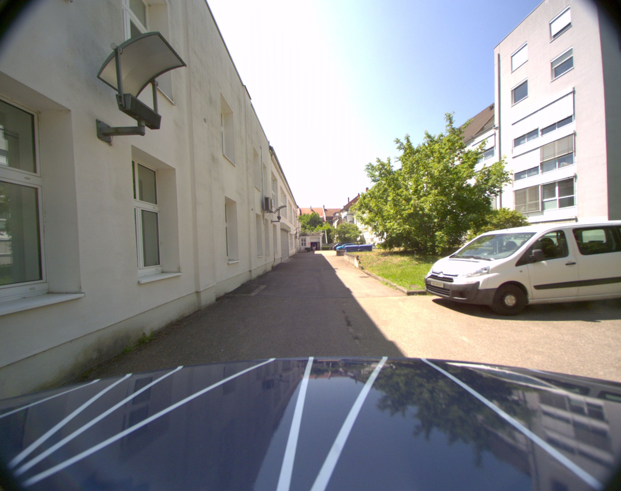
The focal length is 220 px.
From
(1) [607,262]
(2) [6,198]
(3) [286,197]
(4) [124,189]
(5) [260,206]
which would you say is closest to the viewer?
(2) [6,198]

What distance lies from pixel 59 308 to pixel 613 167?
26.2m

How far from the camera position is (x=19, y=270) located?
2.70m

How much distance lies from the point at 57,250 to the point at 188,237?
255 cm

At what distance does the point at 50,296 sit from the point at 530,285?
7.74 metres

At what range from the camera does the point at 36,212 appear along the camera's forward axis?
2.64 metres

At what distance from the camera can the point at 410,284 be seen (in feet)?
22.2

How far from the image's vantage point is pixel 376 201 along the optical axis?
664 inches

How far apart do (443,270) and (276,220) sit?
47.9ft

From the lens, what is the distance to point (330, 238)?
66.3 m

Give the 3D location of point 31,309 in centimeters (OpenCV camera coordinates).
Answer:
(-332, 73, 259)

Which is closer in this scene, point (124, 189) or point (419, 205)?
point (124, 189)

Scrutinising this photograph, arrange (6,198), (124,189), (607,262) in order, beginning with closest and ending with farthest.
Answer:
(6,198) → (124,189) → (607,262)

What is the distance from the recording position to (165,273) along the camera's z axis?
15.3 ft

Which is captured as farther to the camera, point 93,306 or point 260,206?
point 260,206

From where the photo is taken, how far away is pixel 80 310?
2731mm

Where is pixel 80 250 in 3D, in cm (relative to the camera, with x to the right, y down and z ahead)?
(-294, 3, 277)

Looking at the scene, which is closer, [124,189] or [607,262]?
[124,189]

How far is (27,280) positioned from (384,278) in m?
8.67

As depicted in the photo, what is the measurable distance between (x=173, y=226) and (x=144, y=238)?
2.28 feet

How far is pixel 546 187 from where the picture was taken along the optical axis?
18012mm

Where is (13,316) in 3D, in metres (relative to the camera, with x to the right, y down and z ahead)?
(-3.25, 0.74, 2.38)

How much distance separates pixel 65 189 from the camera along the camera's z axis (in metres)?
2.63
